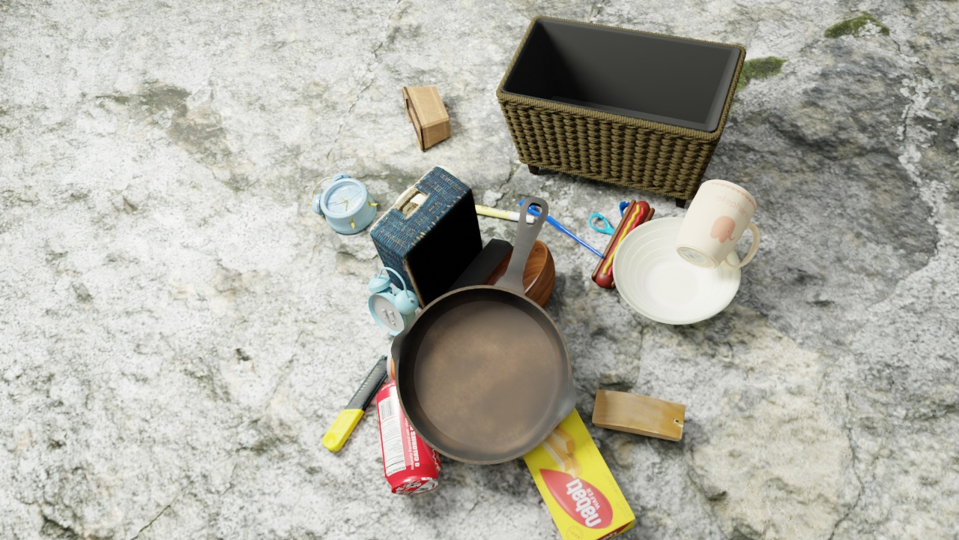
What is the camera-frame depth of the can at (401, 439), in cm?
93.6
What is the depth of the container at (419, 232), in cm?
101.8
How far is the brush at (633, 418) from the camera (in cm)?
92.0
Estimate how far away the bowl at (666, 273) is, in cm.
100.2
